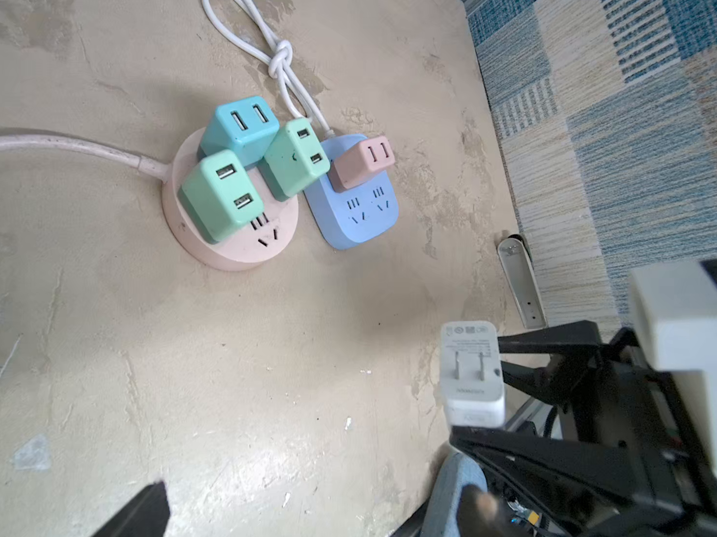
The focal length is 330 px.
1. Find the distance between the blue power strip at (355, 213) and the camera.
The camera is 31.3 centimeters from the blue power strip at (355, 213).
2. So how far is the blue power strip at (355, 213) from the pink charger at (368, 159)?
I'd say 5.8 centimeters.
3. What gripper opening do I need for the pink charger at (368, 159)?
About 2.9 centimeters across.
4. How long is the pink charger at (368, 159) at its longest point?
Roughly 5.8 centimeters.
